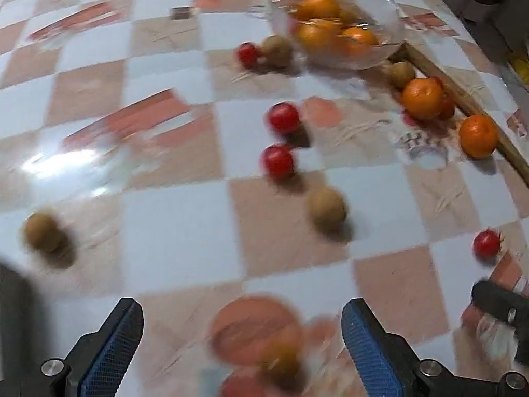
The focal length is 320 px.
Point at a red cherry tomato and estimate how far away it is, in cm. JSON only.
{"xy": [277, 159], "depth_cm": 18.9}
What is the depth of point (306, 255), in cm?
18.8
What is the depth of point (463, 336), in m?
0.175
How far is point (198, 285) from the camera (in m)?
0.175
